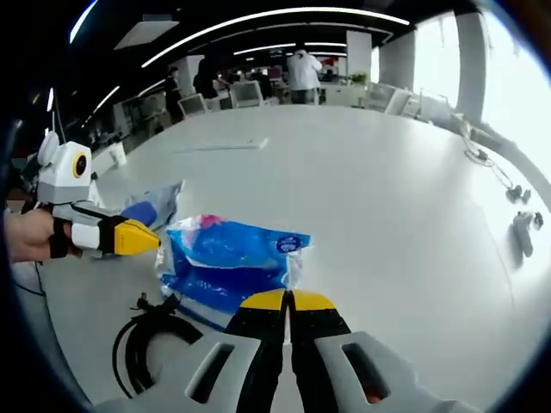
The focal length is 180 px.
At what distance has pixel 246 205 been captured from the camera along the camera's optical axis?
0.779ft

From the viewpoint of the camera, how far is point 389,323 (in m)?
0.111

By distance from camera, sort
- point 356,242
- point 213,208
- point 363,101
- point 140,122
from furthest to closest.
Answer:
point 140,122
point 363,101
point 213,208
point 356,242

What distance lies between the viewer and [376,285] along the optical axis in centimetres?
14.0

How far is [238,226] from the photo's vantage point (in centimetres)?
17.5

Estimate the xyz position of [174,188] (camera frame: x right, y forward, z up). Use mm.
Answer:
(-185, 264, 35)

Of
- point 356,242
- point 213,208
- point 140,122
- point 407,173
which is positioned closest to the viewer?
point 356,242

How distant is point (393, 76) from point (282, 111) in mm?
4899

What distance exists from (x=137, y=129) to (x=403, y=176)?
5306mm

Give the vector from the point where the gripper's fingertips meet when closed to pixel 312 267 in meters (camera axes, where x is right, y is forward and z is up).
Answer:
(0.014, 0.035, 0.002)

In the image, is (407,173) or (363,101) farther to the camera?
(363,101)

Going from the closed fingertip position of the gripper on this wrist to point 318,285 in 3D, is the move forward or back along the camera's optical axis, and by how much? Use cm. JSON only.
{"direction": "forward", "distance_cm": 2.0}

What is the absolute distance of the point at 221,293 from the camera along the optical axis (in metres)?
0.133

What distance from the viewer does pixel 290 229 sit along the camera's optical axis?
20.0cm

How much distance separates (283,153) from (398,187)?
0.223 metres

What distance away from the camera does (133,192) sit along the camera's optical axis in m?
0.304

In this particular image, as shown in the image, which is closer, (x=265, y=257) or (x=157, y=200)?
(x=265, y=257)

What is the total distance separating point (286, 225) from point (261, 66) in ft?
11.383

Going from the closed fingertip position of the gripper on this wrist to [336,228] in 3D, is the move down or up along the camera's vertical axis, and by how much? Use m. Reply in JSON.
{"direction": "up", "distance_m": 0.035}

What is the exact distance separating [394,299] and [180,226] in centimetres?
21.7

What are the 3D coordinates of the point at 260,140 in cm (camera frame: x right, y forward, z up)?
(-5.9, 41.9, 16.9)

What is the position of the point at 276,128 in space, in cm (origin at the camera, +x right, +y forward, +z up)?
(-2.3, 48.9, 23.5)

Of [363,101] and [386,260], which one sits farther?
[363,101]

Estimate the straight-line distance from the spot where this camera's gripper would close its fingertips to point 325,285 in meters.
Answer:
0.033

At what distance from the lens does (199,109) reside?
2182 mm

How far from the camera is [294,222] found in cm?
20.8

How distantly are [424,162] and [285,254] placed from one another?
38.6 cm
